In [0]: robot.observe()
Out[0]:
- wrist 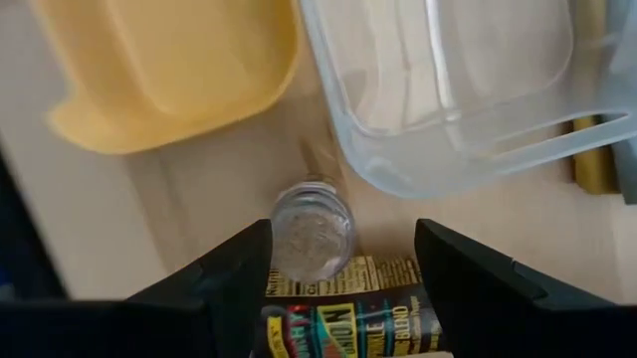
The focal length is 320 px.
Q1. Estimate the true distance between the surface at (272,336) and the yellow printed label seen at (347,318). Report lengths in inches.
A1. 1.4 in

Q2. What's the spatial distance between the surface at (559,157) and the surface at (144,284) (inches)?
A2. 9.9 in

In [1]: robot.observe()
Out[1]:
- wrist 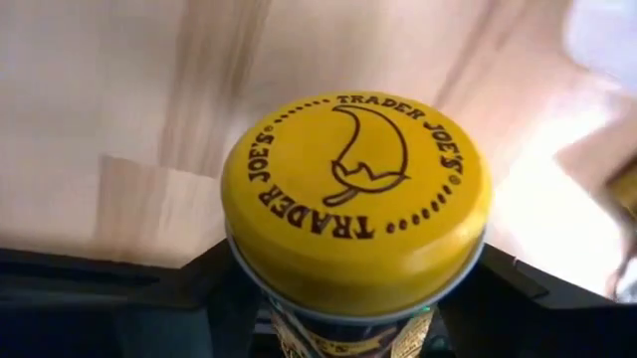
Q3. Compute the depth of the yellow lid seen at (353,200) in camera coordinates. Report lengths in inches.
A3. 2.4 in

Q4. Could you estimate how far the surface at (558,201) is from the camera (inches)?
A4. 7.7 in

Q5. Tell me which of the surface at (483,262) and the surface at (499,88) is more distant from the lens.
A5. the surface at (499,88)

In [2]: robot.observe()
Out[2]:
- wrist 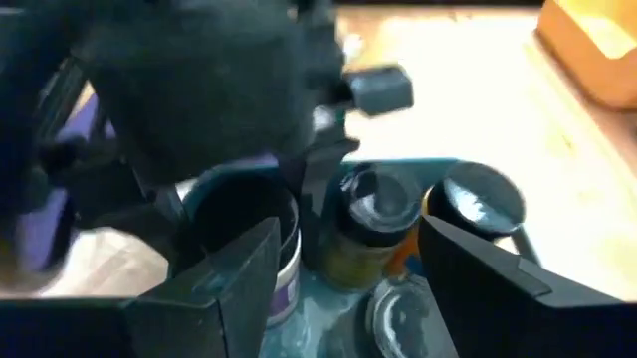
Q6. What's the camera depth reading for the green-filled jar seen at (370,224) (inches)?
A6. 6.2 in

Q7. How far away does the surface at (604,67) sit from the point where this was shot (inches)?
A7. 13.8 in

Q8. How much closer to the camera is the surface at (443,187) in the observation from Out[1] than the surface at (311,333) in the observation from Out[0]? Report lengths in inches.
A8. 3.4 in

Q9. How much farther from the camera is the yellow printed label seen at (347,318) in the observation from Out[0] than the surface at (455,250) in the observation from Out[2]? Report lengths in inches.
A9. 2.7 in

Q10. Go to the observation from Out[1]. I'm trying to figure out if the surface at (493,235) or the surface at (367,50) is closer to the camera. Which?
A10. the surface at (367,50)

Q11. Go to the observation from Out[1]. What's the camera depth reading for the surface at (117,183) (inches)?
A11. 5.3 in

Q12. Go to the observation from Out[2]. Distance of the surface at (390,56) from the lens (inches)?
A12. 16.2 in

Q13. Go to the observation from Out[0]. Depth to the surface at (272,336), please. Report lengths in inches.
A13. 5.9 in

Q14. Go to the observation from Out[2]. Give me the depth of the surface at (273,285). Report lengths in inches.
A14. 3.7 in

